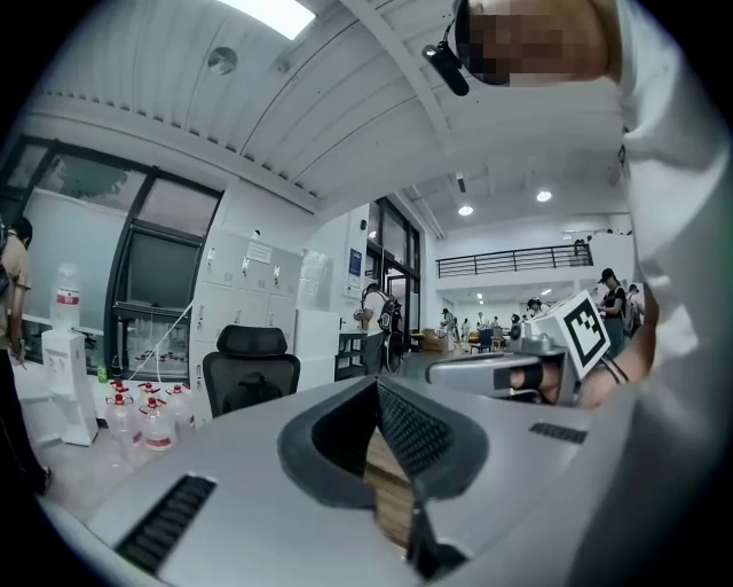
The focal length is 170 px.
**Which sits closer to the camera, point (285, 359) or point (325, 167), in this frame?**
Depth-wise, of point (285, 359) and point (325, 167), the nearer is point (285, 359).

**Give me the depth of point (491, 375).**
From the lens, point (491, 375) is about 0.12m away.

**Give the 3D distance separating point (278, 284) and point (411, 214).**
The direct distance between point (278, 284) and point (411, 214) works out to 5.39m.

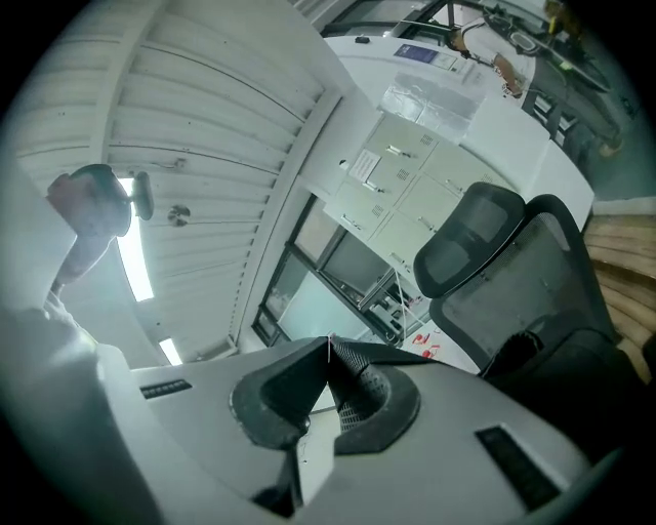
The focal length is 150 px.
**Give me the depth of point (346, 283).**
From the lens, point (346, 283) is about 2.13m away.

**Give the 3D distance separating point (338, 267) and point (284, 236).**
The direct distance between point (338, 267) and point (284, 236) works out to 0.98m.

